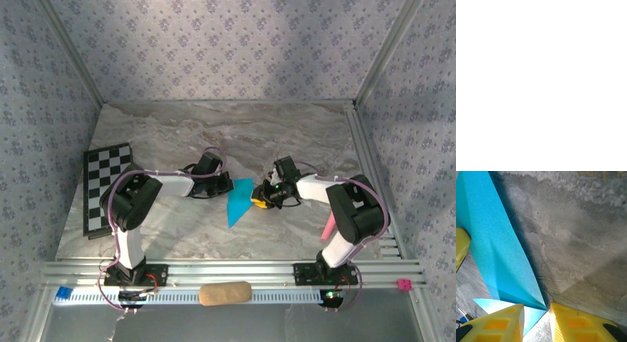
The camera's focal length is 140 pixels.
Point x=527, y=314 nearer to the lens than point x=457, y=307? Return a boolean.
true
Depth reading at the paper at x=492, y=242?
Measured from the camera, the paper at x=492, y=242 is 103 mm away.
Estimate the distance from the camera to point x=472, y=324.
The range from the camera to point x=472, y=324 is 63 mm.
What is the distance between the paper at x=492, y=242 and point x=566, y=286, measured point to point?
Straight-line distance, the paper at x=492, y=242 to point x=566, y=286: 63 mm.
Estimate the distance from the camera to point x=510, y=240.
As far as I can tell, point x=510, y=240 is 87 mm from the camera.
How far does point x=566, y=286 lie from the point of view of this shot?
Point x=566, y=286 appears at a camera distance of 76 mm.
